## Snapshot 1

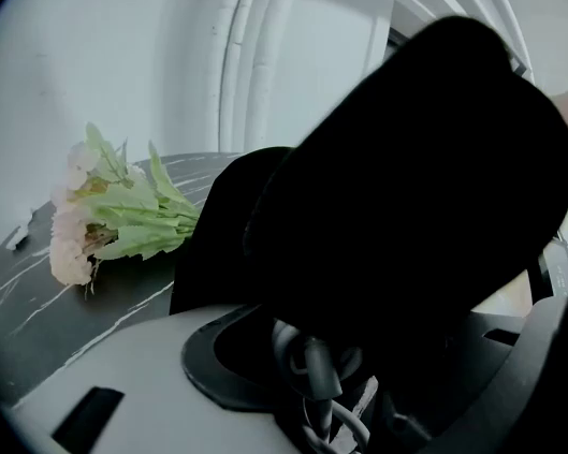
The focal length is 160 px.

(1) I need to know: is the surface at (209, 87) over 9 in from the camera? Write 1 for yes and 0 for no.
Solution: 1
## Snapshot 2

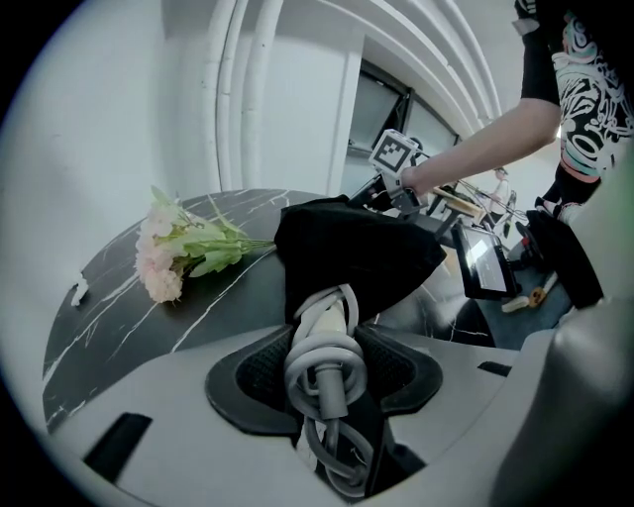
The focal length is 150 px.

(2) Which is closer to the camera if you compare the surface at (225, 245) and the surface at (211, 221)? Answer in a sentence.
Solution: I'd say the surface at (225, 245).
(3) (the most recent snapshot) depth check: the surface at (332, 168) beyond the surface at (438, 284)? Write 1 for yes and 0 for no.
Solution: 1
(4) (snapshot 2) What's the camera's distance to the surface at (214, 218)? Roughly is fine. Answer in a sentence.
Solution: That's 12 in.
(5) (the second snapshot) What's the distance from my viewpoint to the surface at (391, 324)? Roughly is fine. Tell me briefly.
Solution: About 6 in.
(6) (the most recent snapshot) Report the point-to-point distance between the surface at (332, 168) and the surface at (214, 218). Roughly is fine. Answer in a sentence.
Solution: The distance is about 37 in.
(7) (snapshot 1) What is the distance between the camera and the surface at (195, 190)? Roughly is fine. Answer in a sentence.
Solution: It's roughly 9 in from the lens.
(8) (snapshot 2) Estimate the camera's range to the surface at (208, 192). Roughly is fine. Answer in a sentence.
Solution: It's about 22 in away.
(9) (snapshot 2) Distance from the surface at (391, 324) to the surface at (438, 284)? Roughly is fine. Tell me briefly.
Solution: Around 5 in.
